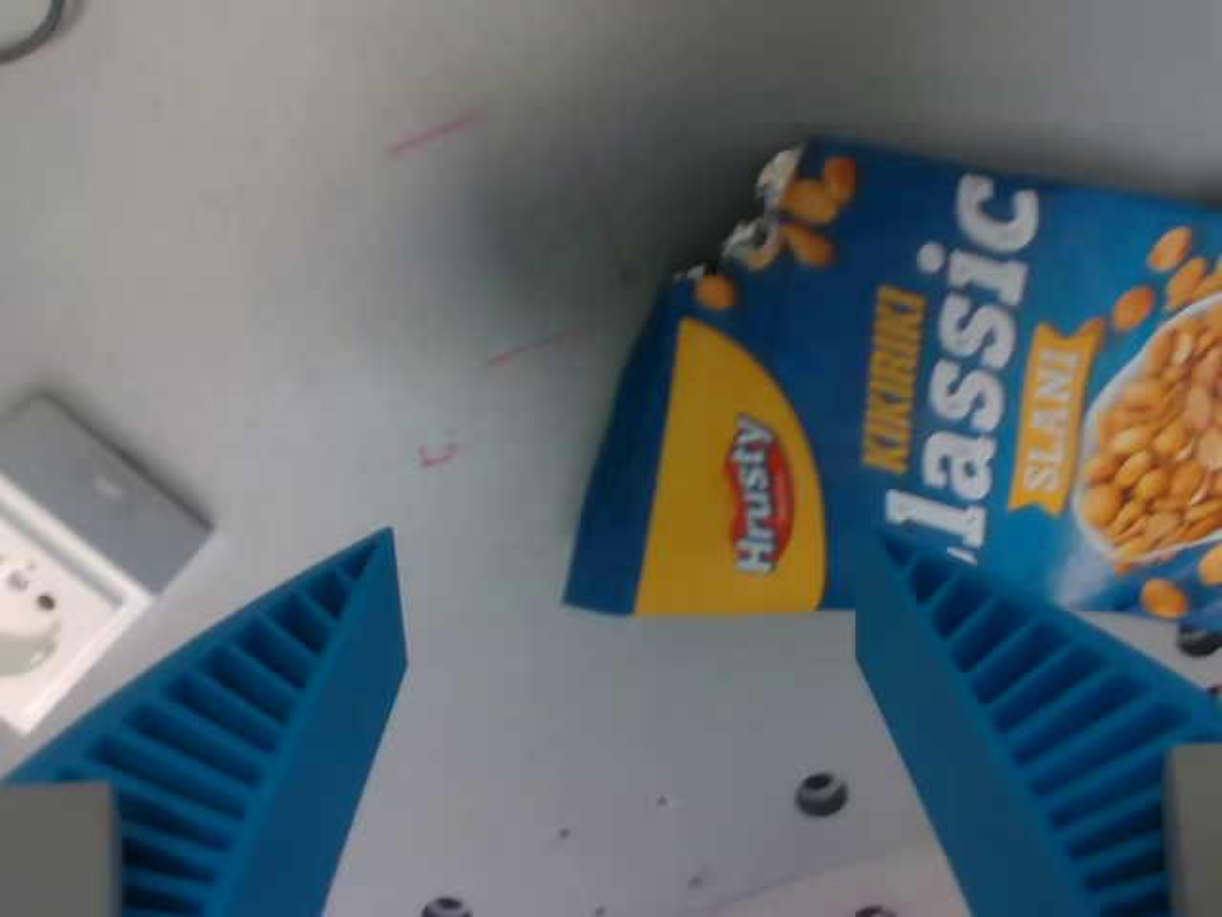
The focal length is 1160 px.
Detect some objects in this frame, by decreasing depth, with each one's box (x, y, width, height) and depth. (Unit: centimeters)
- white power socket: [0, 399, 206, 333]; 31.7 cm
- blue peanut snack bag: [567, 138, 655, 489]; 31.2 cm

